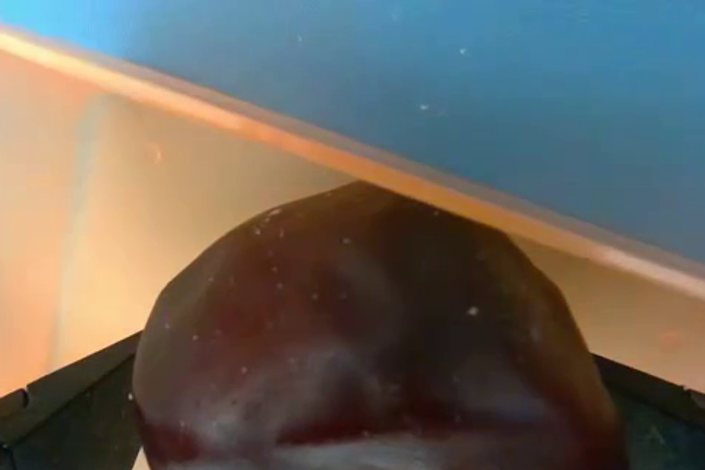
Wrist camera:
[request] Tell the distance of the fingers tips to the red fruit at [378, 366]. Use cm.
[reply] approximately 4.7 cm
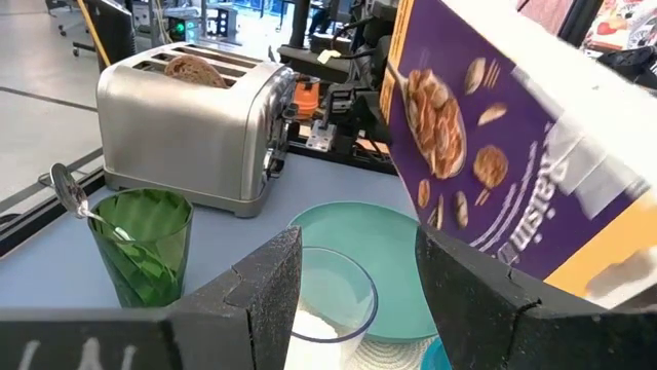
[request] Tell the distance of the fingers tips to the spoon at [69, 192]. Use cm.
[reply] approximately 29.6 cm
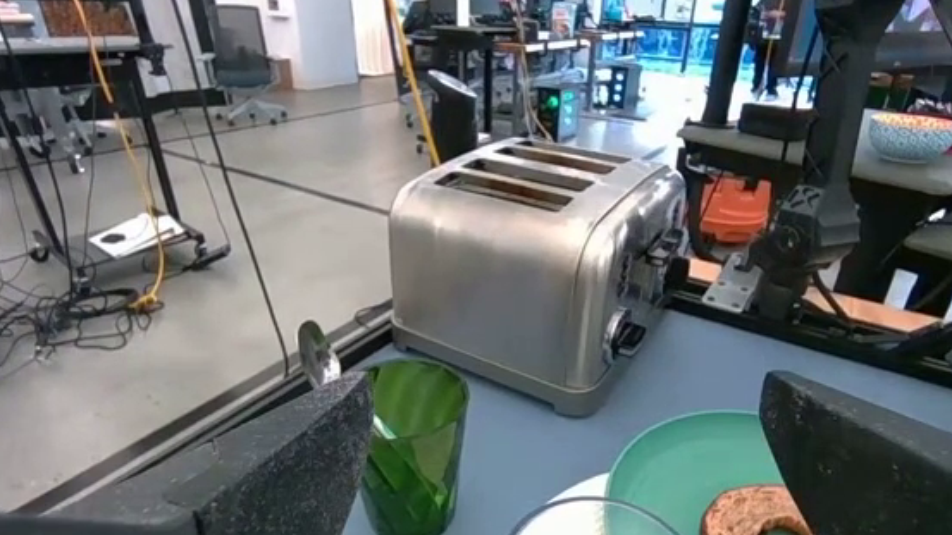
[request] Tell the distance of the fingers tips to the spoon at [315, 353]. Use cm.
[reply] approximately 28.8 cm
